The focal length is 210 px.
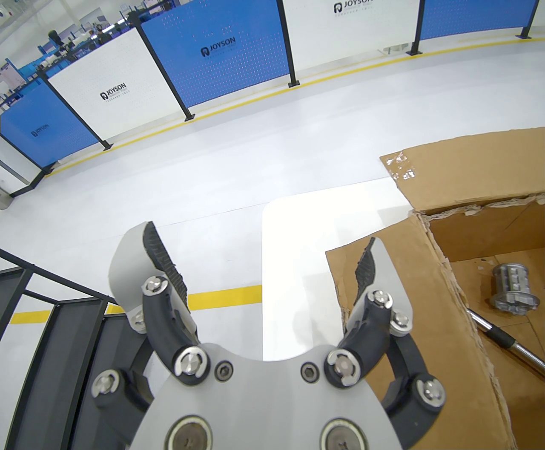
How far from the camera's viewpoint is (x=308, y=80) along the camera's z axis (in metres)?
2.450

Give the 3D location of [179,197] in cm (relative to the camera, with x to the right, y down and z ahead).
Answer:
(-73.6, -27.9, 176.7)

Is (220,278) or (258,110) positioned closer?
(220,278)

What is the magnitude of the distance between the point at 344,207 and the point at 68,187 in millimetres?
3499

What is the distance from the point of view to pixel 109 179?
2323mm

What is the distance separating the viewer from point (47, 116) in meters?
2.528

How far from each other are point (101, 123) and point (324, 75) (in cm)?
301.9

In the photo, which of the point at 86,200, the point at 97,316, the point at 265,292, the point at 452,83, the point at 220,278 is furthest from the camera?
the point at 86,200

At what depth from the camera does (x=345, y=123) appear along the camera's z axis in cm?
177.3

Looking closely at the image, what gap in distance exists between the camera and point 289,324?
0.347 meters

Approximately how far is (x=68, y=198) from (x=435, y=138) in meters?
3.758

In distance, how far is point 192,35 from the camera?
2.005 meters

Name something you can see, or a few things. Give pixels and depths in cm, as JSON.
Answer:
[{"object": "dark rack", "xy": [55, 341], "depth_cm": 87.3}]

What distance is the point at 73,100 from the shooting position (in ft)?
7.870

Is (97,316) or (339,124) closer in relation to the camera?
(97,316)

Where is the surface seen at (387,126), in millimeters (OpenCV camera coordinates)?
(1004, -846, 1620)

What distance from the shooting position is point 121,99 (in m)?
2.446

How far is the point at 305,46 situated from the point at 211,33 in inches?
39.94
